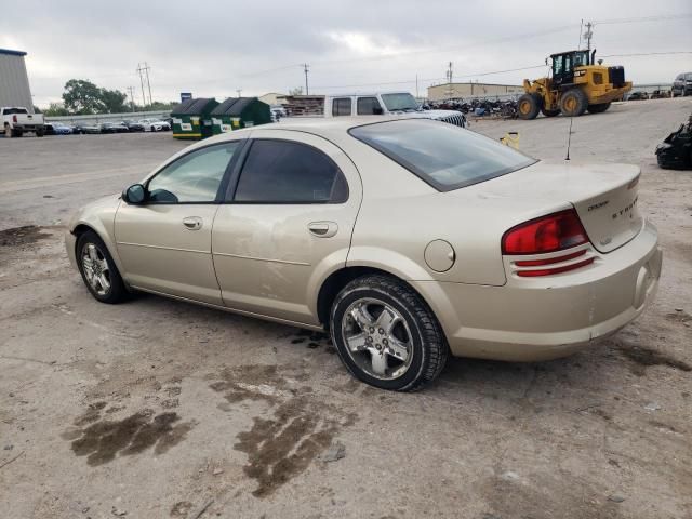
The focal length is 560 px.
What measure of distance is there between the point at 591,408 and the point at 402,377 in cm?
98

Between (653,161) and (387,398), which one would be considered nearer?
(387,398)

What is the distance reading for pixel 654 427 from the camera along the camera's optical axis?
8.71 feet

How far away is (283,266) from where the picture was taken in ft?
10.9

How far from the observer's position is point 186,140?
2659cm

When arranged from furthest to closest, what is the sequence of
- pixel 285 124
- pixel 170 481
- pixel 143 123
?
pixel 143 123
pixel 285 124
pixel 170 481

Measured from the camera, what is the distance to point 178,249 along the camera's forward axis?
3.89 m

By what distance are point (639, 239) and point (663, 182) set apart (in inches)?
291

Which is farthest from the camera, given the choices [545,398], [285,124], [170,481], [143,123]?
[143,123]

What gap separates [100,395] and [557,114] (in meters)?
28.3

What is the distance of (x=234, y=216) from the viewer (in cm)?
355

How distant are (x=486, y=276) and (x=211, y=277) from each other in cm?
195

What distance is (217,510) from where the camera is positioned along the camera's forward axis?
230 cm

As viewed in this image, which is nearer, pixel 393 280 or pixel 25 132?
pixel 393 280

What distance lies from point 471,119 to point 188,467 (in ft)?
118

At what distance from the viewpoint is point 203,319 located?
4.39 meters

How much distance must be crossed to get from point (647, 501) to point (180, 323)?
3305mm

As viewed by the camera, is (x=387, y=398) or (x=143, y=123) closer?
(x=387, y=398)

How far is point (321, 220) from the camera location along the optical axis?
315 centimetres

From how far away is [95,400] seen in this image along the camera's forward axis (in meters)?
3.23

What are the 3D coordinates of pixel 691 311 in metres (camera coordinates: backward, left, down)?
(-3.97, -2.47, 0.37)

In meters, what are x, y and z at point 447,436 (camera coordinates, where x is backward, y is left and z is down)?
(-2.70, -0.49, 0.86)

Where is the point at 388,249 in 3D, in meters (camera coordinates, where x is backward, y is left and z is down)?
(-2.88, -0.22, -0.05)
